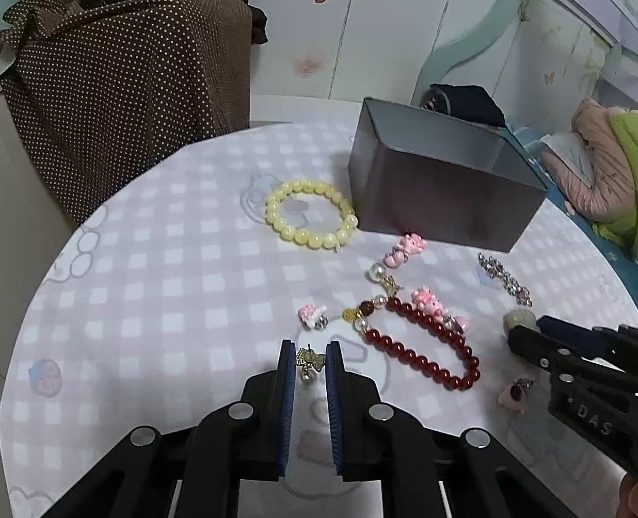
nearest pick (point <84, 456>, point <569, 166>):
point <84, 456>
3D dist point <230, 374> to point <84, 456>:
8.8 centimetres
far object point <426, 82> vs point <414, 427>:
point <426, 82>
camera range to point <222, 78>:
62.7 centimetres
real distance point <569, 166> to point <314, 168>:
133.3 centimetres
